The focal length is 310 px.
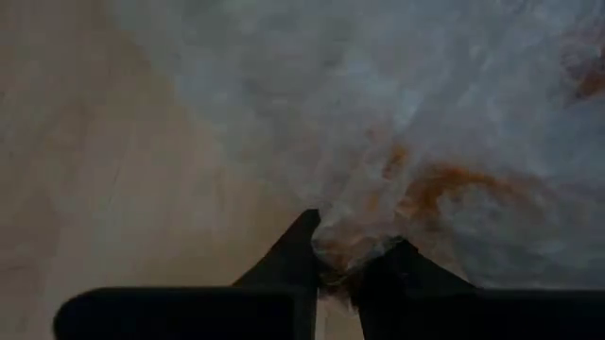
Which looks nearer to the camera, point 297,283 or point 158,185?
point 297,283

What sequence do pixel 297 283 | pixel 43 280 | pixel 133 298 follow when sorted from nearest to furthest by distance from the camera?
pixel 133 298 → pixel 297 283 → pixel 43 280

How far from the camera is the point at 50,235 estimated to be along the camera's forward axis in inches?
5.14

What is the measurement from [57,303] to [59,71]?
106mm

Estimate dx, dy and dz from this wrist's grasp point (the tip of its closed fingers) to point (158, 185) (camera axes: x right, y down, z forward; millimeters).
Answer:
(-80, -12, 38)

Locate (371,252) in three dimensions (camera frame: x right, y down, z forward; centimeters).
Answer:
(1.7, 2.0, 7.6)

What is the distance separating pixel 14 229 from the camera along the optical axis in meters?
0.13

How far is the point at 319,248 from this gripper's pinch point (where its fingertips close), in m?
0.03

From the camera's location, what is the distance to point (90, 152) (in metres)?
0.14

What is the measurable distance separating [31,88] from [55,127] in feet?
0.08

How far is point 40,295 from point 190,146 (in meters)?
0.09

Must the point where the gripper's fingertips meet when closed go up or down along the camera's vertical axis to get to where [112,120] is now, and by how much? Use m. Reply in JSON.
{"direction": "up", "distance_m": 0.043}

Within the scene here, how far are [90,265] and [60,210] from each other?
0.03m

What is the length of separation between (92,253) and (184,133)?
68mm

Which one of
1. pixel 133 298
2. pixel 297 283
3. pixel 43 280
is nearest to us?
pixel 133 298

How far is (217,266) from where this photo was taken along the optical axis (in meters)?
0.14

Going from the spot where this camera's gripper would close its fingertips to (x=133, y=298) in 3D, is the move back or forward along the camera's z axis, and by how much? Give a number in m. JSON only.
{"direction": "back", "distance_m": 0.075}

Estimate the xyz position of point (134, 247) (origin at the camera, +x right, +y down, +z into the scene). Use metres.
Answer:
(-0.076, 0.035, 0.137)

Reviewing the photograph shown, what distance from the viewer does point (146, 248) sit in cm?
13.8

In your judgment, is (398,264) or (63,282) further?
(63,282)

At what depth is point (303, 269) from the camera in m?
0.06

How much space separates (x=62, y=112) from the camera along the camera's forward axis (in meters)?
0.14

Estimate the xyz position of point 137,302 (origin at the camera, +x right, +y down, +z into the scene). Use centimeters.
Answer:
(-1.8, 1.5, 3.4)

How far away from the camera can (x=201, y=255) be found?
14.2cm

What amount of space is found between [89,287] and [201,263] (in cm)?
4.6

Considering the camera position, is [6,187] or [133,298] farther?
[6,187]

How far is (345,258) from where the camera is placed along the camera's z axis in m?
0.08
